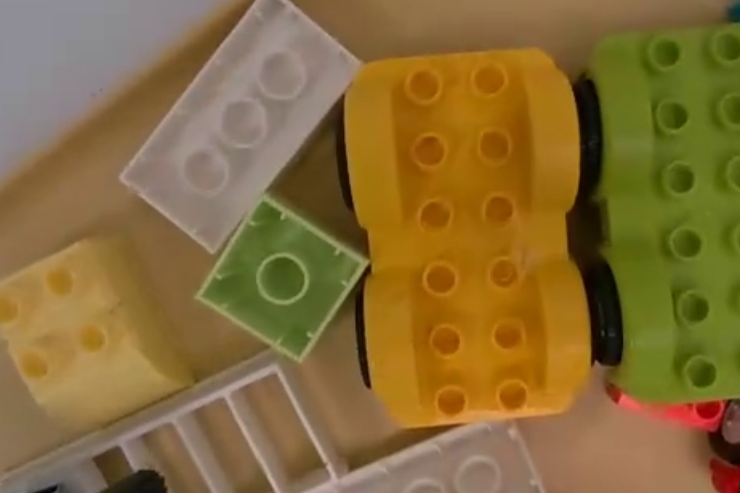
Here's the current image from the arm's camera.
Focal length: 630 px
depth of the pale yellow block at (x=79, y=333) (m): 0.164
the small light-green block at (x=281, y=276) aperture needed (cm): 3.3
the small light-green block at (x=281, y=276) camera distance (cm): 16.4
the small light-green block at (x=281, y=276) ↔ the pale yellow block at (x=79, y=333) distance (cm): 5.6
